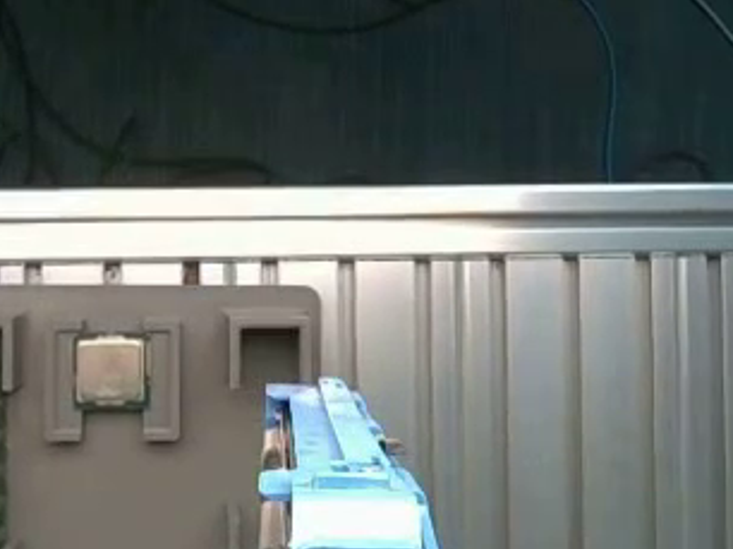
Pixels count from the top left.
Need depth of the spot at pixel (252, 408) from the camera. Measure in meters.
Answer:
The depth is 0.472 m.
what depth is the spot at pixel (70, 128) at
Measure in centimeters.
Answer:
Maybe 125.9 cm.
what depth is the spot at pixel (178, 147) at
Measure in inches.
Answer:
I'd estimate 50.4 in.
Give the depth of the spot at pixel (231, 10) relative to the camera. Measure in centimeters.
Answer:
The depth is 129.0 cm.
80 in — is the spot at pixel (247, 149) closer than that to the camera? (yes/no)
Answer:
yes
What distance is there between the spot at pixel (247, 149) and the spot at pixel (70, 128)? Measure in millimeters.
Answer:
Just about 243 mm.
